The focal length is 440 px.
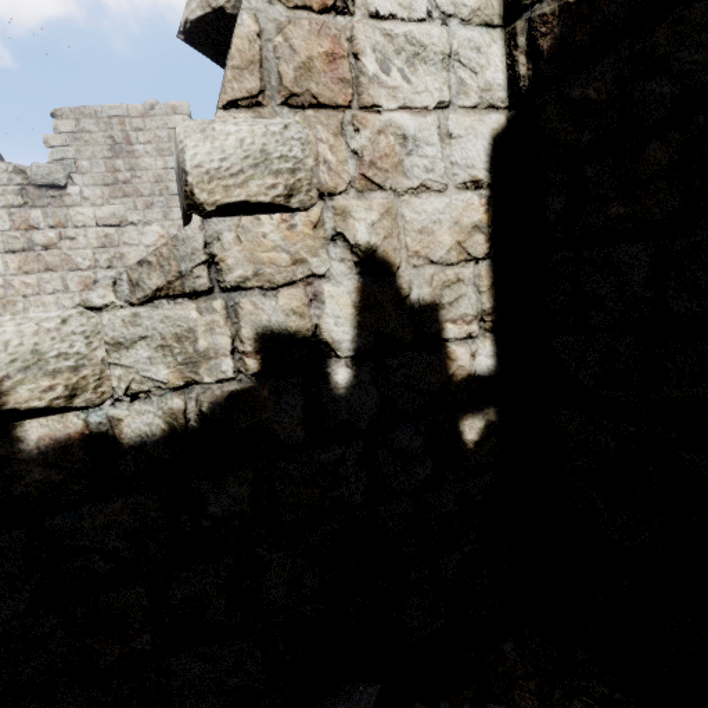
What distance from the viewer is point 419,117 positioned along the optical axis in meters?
2.70

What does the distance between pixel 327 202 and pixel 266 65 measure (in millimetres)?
752

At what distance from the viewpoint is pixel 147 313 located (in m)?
2.18

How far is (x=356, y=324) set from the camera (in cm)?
264

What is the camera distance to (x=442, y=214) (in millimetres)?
2814

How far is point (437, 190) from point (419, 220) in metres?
0.23

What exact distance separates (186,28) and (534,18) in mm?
2009

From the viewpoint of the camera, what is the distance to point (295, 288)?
2.47 m

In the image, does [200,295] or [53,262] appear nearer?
[200,295]

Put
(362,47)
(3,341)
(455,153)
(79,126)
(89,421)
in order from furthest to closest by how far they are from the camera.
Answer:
(79,126) > (455,153) > (362,47) > (89,421) > (3,341)

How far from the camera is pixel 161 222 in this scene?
14.7m

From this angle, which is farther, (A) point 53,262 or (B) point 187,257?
(A) point 53,262

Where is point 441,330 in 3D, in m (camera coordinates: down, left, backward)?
(-0.15, -0.55, -2.87)

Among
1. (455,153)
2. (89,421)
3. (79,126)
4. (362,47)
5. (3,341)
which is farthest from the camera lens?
(79,126)

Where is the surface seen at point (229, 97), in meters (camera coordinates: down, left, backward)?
(-1.32, 0.64, -2.26)

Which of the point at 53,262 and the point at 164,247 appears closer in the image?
the point at 164,247

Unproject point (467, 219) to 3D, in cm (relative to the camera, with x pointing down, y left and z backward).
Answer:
(-86, -72, -289)

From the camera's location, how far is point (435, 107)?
2.74m

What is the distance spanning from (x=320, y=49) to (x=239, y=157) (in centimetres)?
79

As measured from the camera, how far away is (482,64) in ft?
9.33

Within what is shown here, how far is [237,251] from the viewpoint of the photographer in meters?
2.33

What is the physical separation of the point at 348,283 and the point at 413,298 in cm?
44

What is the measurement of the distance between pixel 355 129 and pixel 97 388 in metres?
1.96
